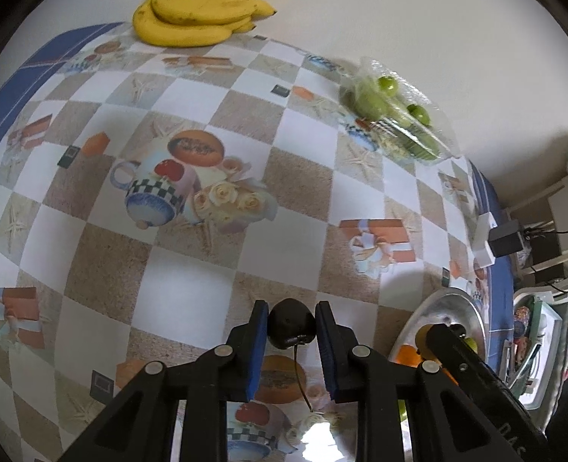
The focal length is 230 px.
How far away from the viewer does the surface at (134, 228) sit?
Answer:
0.148 m
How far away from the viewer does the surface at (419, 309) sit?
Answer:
0.171 m
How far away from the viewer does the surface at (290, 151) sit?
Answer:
0.215 m
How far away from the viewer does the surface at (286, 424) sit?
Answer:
0.133 m
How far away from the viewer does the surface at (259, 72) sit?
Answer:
0.246 m
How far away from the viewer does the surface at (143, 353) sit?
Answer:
0.121 m
